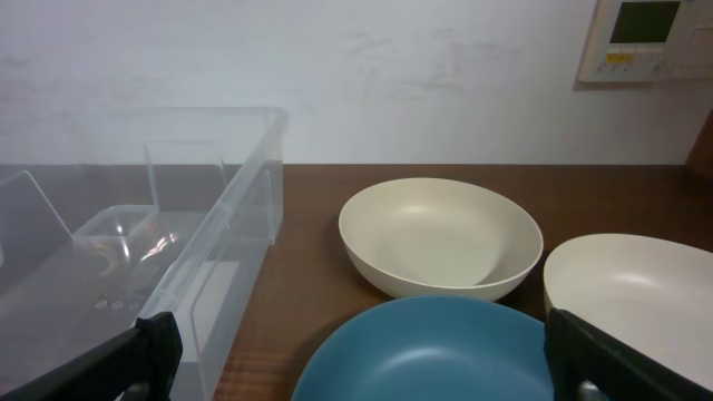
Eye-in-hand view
From the camera, how far is the blue bowl at x=435, y=351, in centimetres? Leave out the unit.
Answer:
27.7
Point x=705, y=234 is how far from the camera, in centimetres? Leave out the unit.
Answer:
43.3
How far away from the viewer does point x=357, y=338 sit, in centimetres? Leave out the unit.
Answer:
26.0
More than 40 cm between the camera and point x=72, y=87? Write 1 for yes and 0 for no.
Answer:
1
From where the camera stands, is point x=287, y=336 or point x=246, y=19 closer?
Answer:
point x=287, y=336
the camera and point x=179, y=45 less than 38 cm apart? Write 1 for yes and 0 for no.
Answer:
0
Distance of point x=596, y=208 from the lens, in centimetres? Leave out the unit.
Answer:
48.7
Using depth, how far is point x=596, y=208 from point x=287, y=336, in centimetres? Leave out the unit.
Answer:
43.8
